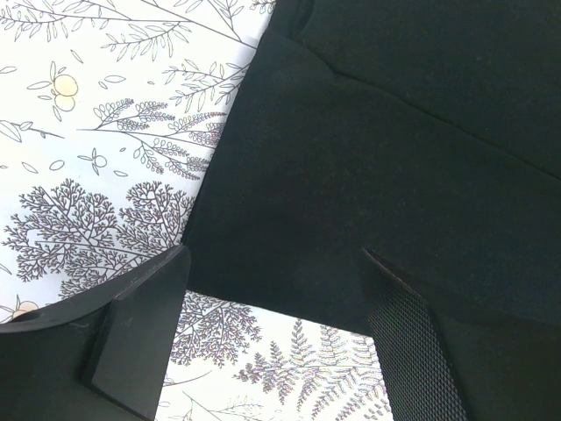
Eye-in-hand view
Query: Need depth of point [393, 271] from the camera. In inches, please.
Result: 4.4 inches
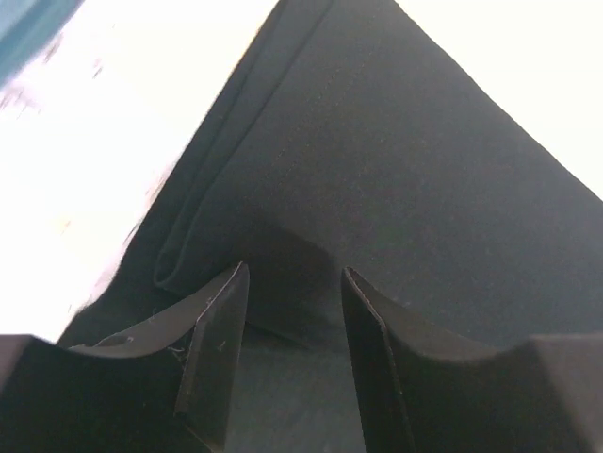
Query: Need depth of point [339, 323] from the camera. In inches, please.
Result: 6.6 inches
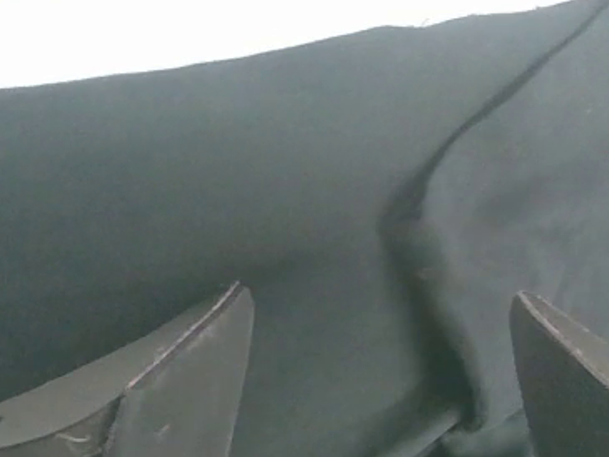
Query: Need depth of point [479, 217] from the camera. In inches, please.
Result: 7.8 inches
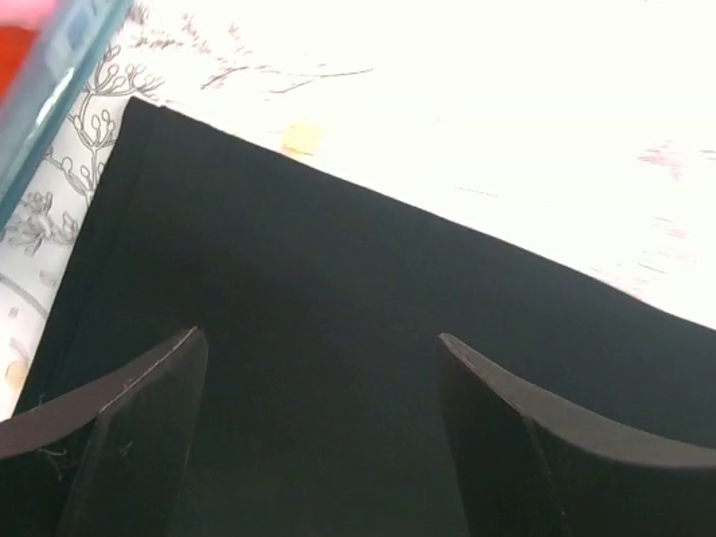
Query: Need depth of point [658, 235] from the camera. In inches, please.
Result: 11.0 inches
